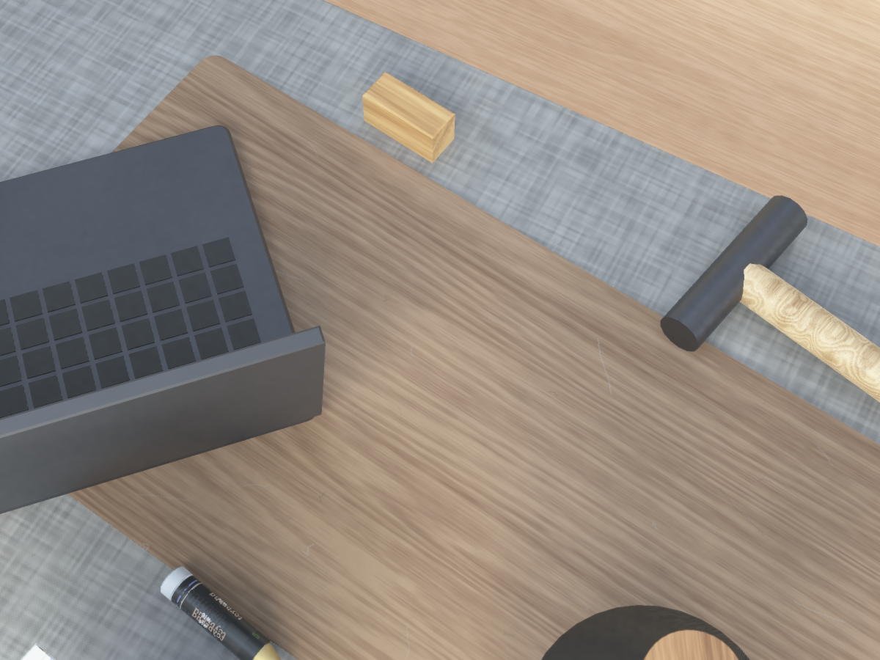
Please report the distance between the lens and the hammer near 771,299. Use centimetres.
Answer:
76.7 cm
Give me the range from the camera to the block near 408,116. Use centimetres.
Answer:
81.8 cm
Tell me the distance from the camera to point 513,463. Use centimetres.
Answer:
74.5 cm
What's the camera depth reading for point 768,325 in centimetres?
Answer:
78.9 cm
Which is closer to the camera if you compare point 225,164 and point 25,611?
Answer:
point 25,611
Give the depth of point 190,348 relative to the camera. Use centimetres.
Answer:
75.9 cm
Estimate how far the hammer near 771,299 lies from the block near 408,116 in the physical scene. Use centimetres.
Answer:
24.3 cm
